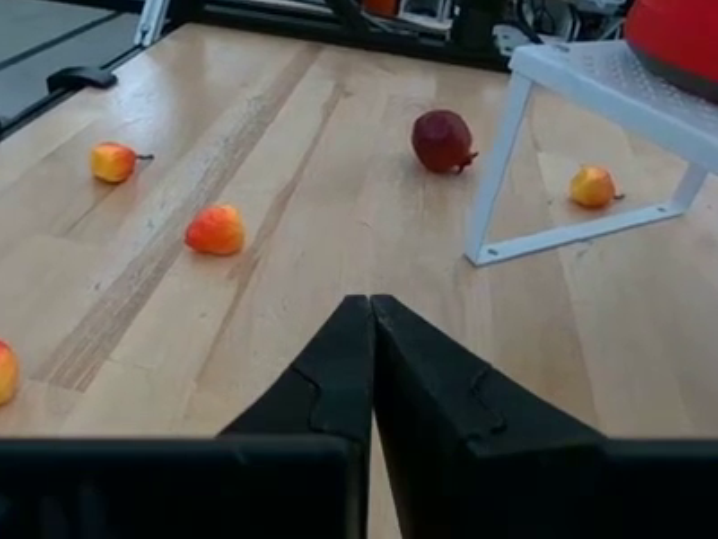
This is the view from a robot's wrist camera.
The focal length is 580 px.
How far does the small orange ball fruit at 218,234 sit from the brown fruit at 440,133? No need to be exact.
It comes to 0.20 metres.

